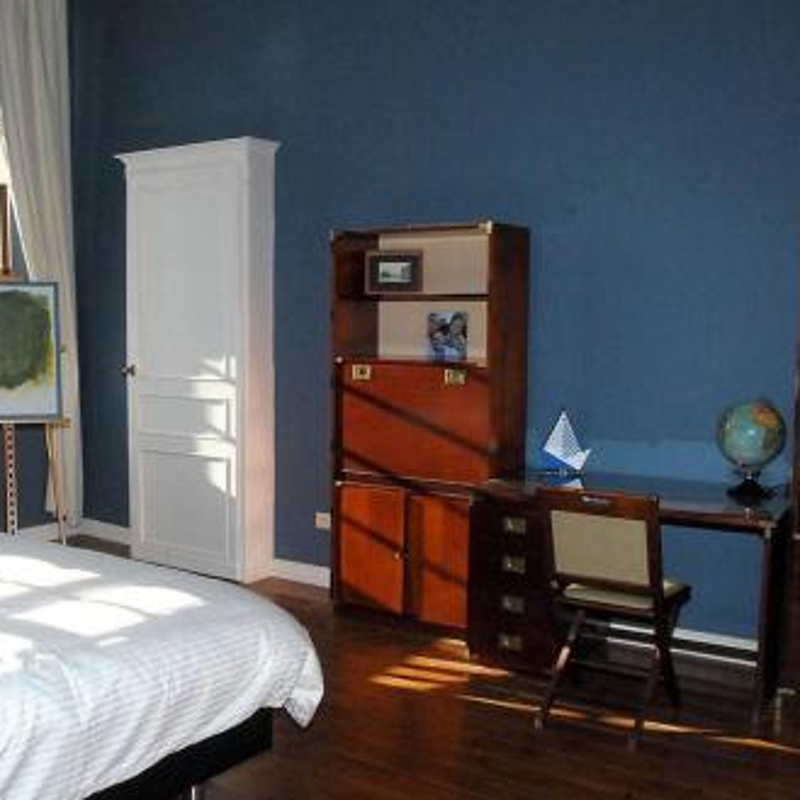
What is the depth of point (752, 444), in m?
3.834
